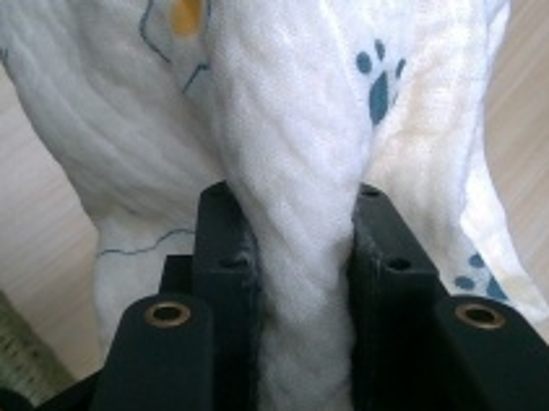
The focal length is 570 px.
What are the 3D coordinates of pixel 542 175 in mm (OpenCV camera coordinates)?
(178, -20, 387)

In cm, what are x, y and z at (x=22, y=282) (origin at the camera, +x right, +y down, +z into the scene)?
(-12.4, 3.8, 27.0)

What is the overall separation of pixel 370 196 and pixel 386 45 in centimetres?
2.6

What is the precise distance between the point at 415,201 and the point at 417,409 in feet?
0.160

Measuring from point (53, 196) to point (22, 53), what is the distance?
0.605 ft

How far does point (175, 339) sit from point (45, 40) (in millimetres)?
75

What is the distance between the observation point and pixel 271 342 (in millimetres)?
88

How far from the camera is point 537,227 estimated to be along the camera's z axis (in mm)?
376

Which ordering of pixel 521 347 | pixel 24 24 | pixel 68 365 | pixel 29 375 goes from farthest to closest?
pixel 68 365
pixel 29 375
pixel 24 24
pixel 521 347

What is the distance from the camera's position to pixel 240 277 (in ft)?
0.256

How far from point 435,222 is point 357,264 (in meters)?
0.042

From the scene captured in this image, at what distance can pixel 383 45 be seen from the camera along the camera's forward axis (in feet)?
0.297

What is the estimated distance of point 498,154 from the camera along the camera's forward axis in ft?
1.248

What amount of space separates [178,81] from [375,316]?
0.054 meters

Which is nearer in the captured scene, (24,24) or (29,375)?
(24,24)

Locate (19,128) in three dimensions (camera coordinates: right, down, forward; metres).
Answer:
(-0.133, -0.040, 0.286)

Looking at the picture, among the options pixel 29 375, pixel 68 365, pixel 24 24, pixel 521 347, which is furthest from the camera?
pixel 68 365

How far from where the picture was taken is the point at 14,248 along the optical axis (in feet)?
0.894

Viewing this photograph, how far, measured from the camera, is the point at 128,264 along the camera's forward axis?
0.412ft

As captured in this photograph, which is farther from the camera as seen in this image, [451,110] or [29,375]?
[29,375]

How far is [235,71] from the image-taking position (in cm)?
8.1

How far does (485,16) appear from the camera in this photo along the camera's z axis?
11.4 cm

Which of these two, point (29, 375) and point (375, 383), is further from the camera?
point (29, 375)
